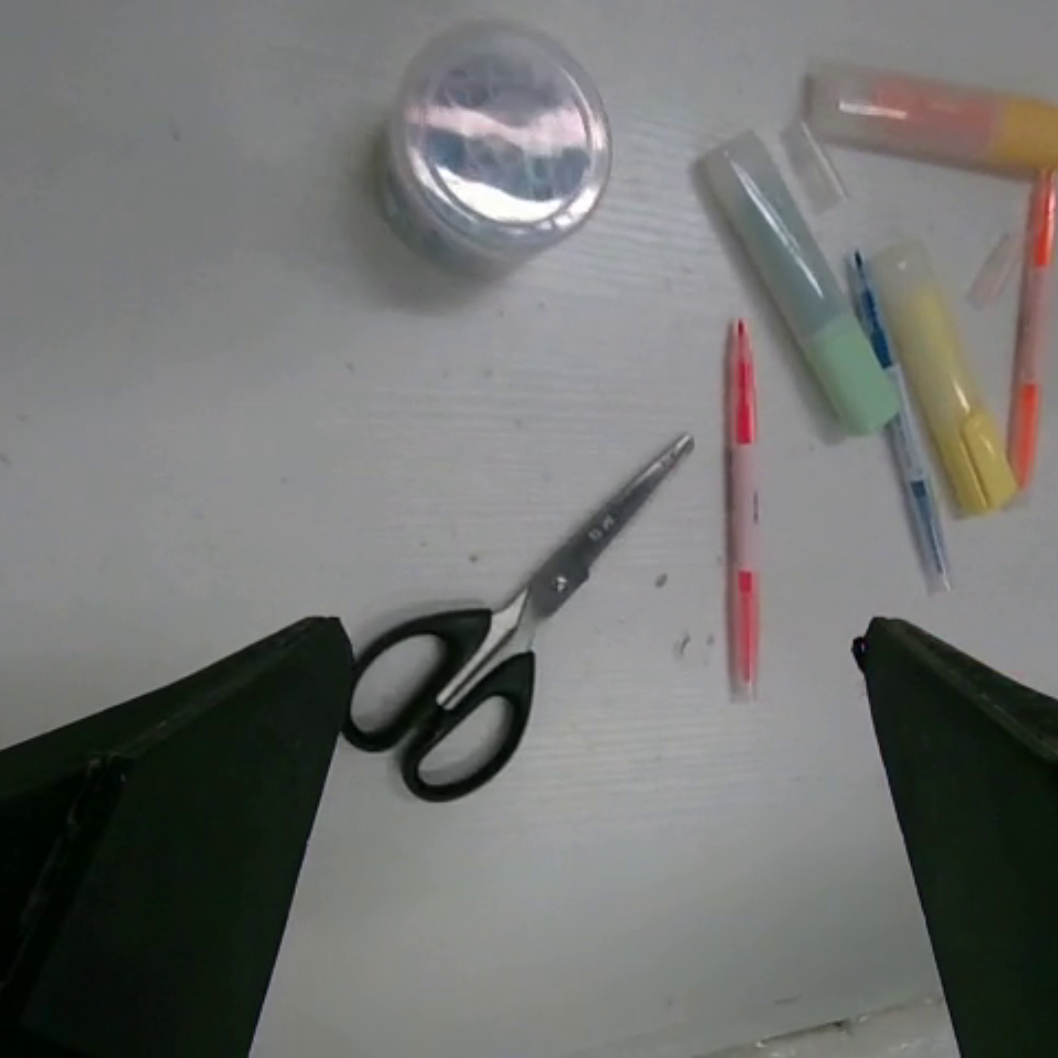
[request] If you cut the picture in two and binned the half with the thin red pen at (743, 362), which half, left or right, did you bin?
[reply] right
[request] If the black-handled scissors were mistakenly moved to exactly where the blue pen at (904, 435) is, would it shift to the left or right?
[reply] right
[request] Which direction, left or right, in the image should the thin red pen at (743, 362) be carried to place it onto the black-handled scissors?
[reply] left
[request] If the blue pen at (904, 435) were pushed to the right in the image, would it end up nearer the photo's centre?
[reply] no
